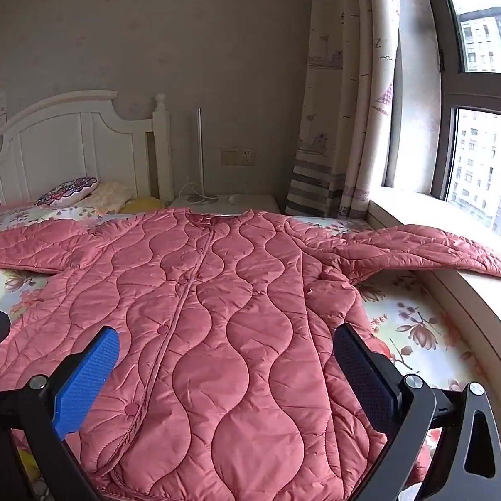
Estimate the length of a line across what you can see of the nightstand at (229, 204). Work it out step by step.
True span ≈ 53.7 cm
Endpoints: (170, 204), (276, 204)
Span in pixels = 276 - 170 = 106 px
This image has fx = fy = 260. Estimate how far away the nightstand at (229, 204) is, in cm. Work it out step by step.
Distance from the camera = focal length * true span / span in pixels = 260 * 53.7 / 106 = 131.7 cm
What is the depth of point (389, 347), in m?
0.281
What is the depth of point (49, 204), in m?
0.979
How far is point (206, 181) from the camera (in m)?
1.349
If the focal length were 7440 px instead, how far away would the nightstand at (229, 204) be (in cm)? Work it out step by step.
Distance from the camera = focal length * true span / span in pixels = 7440 * 53.7 / 106 = 3769.1 cm
